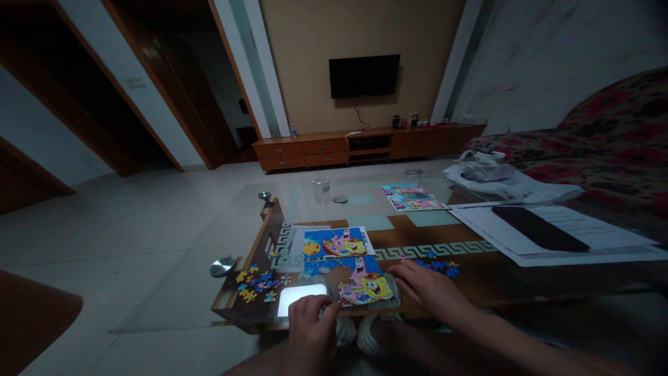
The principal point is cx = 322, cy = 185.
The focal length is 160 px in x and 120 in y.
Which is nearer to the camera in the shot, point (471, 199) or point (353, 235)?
point (353, 235)

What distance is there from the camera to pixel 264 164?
68.77 inches

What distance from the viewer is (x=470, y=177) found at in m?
0.621

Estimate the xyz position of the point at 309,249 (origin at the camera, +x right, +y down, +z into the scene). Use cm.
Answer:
(-3.2, 20.1, 38.7)

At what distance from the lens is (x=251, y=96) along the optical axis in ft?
5.377

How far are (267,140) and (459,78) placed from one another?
6.986 feet

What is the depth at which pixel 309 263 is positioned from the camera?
13.95 inches

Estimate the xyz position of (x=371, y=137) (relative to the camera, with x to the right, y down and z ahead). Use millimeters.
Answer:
(511, -676, 1727)

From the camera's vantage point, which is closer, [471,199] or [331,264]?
[331,264]

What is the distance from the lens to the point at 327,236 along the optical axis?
42.4 centimetres

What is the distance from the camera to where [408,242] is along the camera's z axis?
665 mm

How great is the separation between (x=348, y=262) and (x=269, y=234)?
15.80 inches

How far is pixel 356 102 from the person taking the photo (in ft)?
5.781

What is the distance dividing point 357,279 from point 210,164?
2459 mm

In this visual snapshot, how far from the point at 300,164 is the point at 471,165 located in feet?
4.636

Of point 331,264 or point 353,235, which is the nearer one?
point 331,264

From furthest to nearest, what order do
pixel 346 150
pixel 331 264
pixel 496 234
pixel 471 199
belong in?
pixel 346 150 > pixel 471 199 > pixel 496 234 > pixel 331 264

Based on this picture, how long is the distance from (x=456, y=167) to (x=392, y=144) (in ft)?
4.145

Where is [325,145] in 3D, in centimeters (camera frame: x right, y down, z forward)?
(2.8, -54.6, 169.0)

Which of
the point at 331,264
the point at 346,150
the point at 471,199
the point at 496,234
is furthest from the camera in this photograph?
the point at 346,150

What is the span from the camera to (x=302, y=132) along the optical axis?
189.2cm

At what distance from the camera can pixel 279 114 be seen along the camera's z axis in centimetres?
176.5

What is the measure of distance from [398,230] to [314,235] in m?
0.415
